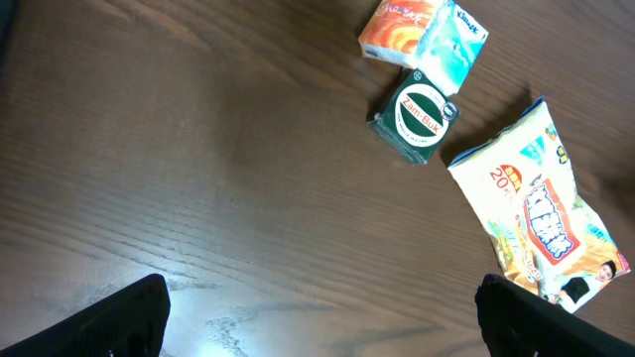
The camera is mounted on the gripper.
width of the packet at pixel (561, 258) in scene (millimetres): 100
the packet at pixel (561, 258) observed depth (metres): 0.339
